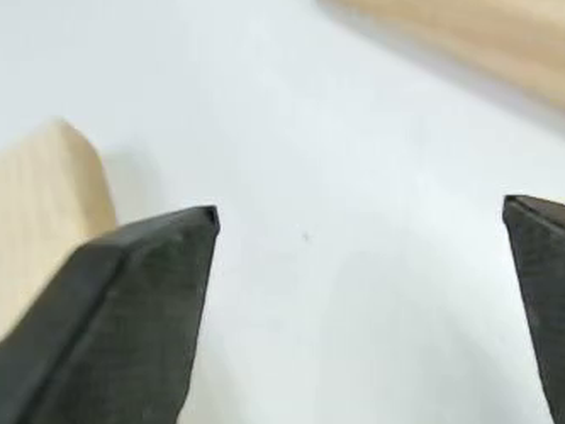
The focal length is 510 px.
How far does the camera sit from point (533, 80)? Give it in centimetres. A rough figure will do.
15 centimetres
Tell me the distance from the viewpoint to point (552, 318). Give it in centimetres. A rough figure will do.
8 centimetres
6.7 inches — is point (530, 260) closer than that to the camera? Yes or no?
yes
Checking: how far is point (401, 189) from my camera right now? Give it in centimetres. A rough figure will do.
14 centimetres
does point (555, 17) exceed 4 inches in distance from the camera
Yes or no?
yes
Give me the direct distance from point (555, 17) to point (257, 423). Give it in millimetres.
136 millimetres
